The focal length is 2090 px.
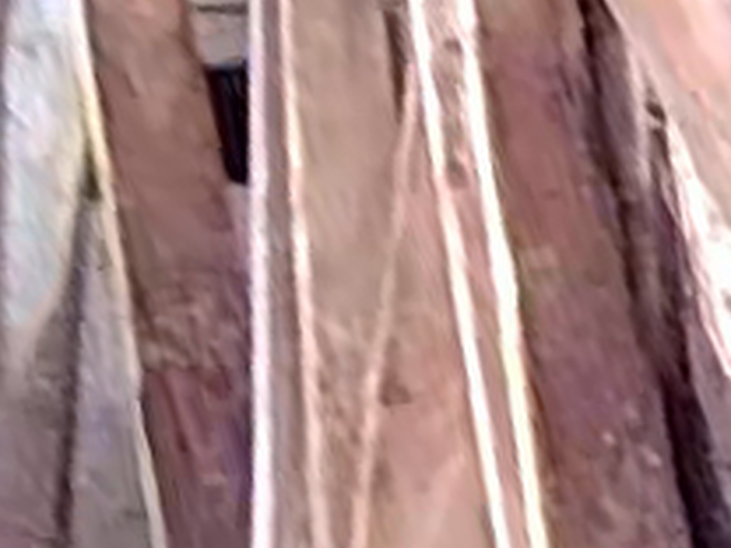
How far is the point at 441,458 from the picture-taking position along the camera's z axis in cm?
78.3

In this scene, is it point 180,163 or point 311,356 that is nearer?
point 311,356

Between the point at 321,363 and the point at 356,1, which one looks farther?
the point at 356,1

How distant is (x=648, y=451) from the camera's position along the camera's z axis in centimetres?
77.9

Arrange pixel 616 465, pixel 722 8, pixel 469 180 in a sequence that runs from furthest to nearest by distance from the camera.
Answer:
pixel 722 8 → pixel 469 180 → pixel 616 465

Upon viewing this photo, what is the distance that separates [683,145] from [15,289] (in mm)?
298

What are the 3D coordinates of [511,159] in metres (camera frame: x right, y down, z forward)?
(0.062, -0.048, 0.884)

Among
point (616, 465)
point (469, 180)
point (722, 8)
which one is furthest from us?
point (722, 8)

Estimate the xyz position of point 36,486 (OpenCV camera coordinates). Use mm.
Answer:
(-136, 88, 868)

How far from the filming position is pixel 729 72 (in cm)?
94.3

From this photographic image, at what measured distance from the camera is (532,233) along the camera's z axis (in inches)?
33.87

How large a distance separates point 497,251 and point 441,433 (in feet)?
0.297

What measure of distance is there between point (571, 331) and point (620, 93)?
18.6 centimetres

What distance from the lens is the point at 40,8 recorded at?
3.617 feet

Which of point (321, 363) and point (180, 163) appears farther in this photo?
point (180, 163)

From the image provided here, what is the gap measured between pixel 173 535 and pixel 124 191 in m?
0.198

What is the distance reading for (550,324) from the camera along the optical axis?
81.9 centimetres

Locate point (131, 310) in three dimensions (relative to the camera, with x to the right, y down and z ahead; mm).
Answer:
(-100, 16, 898)

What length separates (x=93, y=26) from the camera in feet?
3.297

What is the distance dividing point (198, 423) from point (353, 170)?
15.0 cm

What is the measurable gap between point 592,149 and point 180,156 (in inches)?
7.92

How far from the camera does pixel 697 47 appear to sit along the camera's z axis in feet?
3.153

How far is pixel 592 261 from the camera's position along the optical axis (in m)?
0.871
